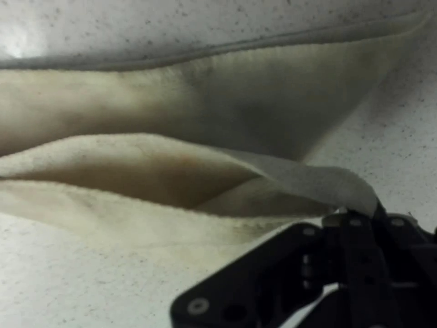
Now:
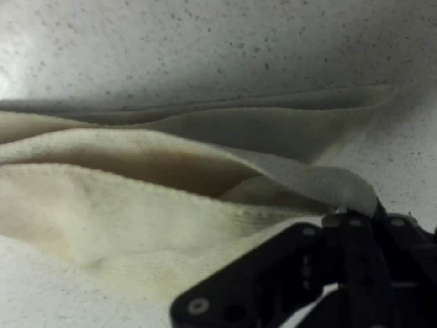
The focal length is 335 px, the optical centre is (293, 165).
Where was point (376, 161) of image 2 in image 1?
[407, 103]
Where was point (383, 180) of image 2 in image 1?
[414, 123]
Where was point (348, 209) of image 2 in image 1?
on the gripper
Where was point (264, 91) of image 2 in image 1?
[286, 29]
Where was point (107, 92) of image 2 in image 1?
[126, 40]
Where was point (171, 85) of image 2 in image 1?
[190, 28]
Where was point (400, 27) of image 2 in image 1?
out of view
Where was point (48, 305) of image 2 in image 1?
[88, 271]
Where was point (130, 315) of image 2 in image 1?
[167, 278]
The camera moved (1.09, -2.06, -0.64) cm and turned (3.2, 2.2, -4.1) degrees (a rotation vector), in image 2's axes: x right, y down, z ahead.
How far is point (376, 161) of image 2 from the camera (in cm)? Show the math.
Same point in image 1: (407, 103)
Lens distortion: small
Without the rotation = (407, 103) rotated by (-3.2, -2.2, 4.1) degrees = (395, 130)
Shift in y = 130 - 161 = -31 px
Pixels from centre = 130 - 165 = -35 px
Depth = (focal length * move down - pixels from centre * move ahead) / shift = (335 * (-2.06) - (-35) * (-0.64)) / (-31) = (-690.1 - 22.4) / (-31) = -712.5 / (-31) = 23.0 cm
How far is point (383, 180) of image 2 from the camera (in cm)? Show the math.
Same point in image 1: (414, 123)
Lens distortion: small
Without the rotation = (414, 123) rotated by (-3.2, -2.2, 4.1) degrees = (401, 150)
Shift in y = 150 - 180 = -30 px
Pixels from centre = 150 - 165 = -15 px
Depth = (focal length * move down - pixels from centre * move ahead) / shift = (335 * (-2.06) - (-15) * (-0.64)) / (-30) = (-690.1 - 9.6) / (-30) = -699.7 / (-30) = 23.3 cm
